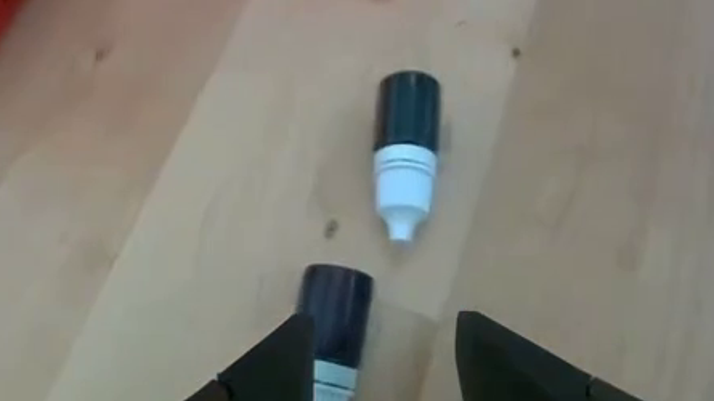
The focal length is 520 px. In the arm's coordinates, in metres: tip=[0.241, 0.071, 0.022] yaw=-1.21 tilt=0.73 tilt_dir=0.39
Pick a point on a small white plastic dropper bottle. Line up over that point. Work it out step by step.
Small white plastic dropper bottle: pixel (405, 156)
Where the gripper would land: (374, 353)
Offset right in the image ≈ 0.009 m
Offset up in the image ≈ 0.049 m
Image right, in the arm's axes = (cos(yaw), sin(yaw)) = (cos(-1.21), sin(-1.21)) = (0.353, -0.936)
Image up, in the arm's axes = (-sin(yaw), cos(yaw)) = (0.936, 0.353)
Move = offset right × image right + offset up × image up = 0.009 × (0.353, -0.936) + 0.049 × (0.936, 0.353) = (0.049, 0.009) m
Goal = tip + move = (0.241, 0.071) + (0.049, 0.009) = (0.290, 0.080) m
Length of the move = √(0.049² + 0.009²) = 0.050 m
Lined up before the move (within 0.02 m)? 0.050 ≥ 0.02, so no
